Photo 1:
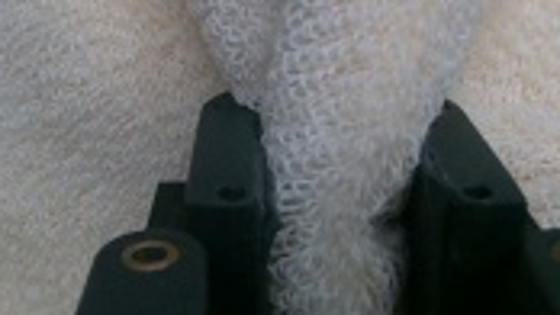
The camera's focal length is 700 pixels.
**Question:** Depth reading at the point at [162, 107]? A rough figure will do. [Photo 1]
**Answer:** around 10cm

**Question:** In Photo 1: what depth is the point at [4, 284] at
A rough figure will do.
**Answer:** around 11cm

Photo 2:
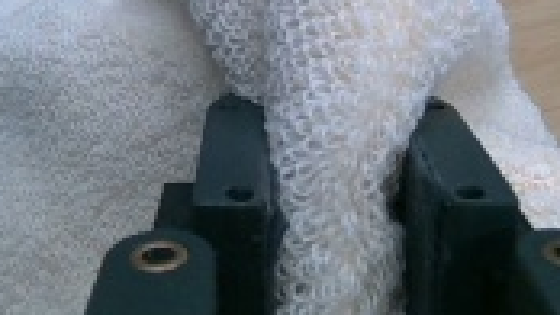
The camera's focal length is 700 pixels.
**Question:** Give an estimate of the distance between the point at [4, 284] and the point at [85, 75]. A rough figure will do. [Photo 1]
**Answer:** around 3cm

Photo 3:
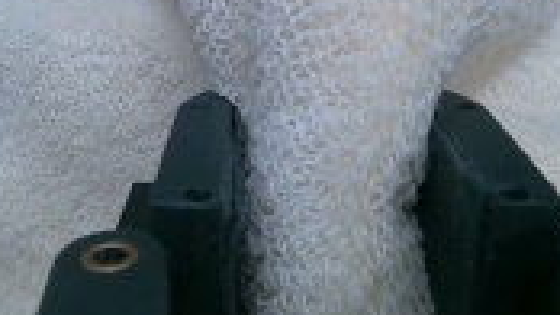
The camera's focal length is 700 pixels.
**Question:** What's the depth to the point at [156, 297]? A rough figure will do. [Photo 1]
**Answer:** around 7cm

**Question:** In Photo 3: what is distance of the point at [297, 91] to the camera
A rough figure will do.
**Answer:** around 9cm

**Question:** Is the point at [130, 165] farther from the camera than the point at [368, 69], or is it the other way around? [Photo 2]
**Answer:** the point at [130, 165]

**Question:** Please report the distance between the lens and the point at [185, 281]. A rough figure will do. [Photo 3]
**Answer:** around 8cm

